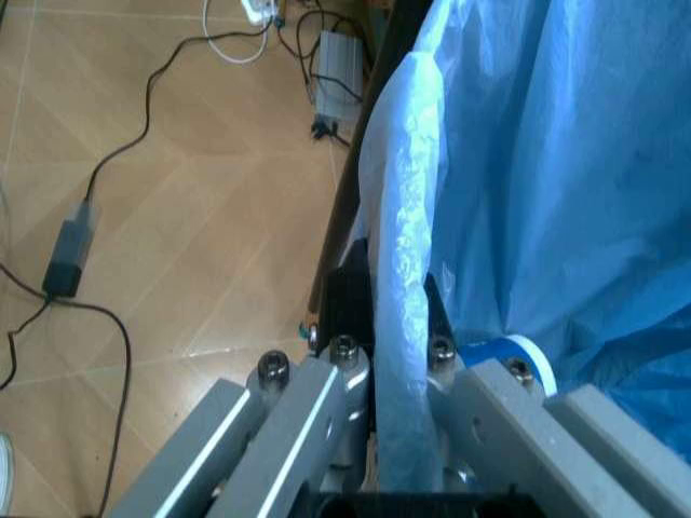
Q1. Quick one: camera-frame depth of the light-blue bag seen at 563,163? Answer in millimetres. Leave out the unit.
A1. 176

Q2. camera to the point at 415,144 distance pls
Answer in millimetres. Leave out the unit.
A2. 107

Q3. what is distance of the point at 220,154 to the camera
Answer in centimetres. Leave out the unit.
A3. 94.1

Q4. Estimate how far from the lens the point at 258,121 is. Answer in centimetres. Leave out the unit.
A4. 99.8

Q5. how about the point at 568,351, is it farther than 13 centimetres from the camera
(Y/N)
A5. Y.

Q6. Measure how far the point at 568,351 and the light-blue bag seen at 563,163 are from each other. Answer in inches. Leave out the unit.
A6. 3.7

